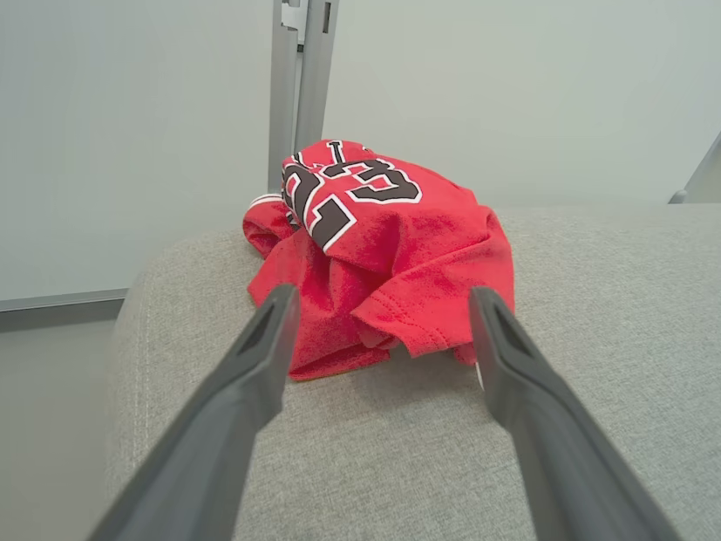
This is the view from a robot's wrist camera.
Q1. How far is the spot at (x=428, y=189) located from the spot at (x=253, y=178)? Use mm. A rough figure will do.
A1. I'd say 453 mm.

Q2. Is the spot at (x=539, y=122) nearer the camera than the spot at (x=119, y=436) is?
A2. No

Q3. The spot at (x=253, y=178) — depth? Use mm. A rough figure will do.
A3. I'd estimate 636 mm.

